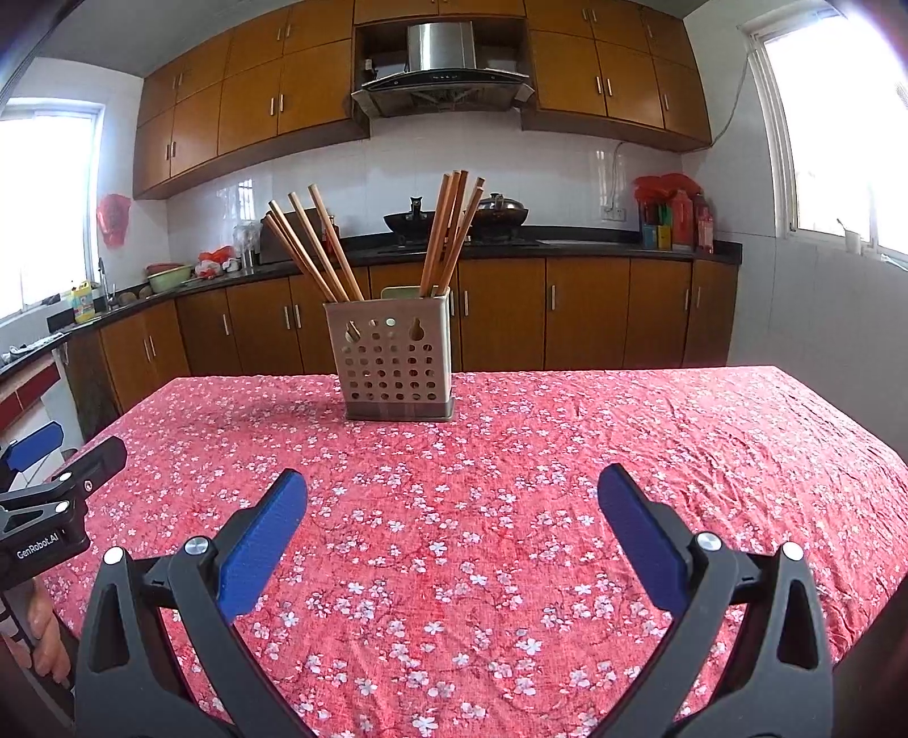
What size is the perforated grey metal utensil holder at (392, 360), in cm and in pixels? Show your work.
Real size ≈ 15.0 cm
Edge pixels: (386, 288), (391, 420)
Size in the image = √((391 − 386)² + (420 − 288)²) = 132 px
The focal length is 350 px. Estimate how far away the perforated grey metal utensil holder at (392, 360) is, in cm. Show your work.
Depth = focal length × real size / size in the image = 350 × 15.0 / 132 = 39.8 cm
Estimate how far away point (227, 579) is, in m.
0.056
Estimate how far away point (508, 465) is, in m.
0.307
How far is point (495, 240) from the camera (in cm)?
152.9
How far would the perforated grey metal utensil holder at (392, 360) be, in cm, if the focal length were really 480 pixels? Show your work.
Depth = focal length × real size / size in the image = 480 × 15.0 / 132 = 54.5 cm
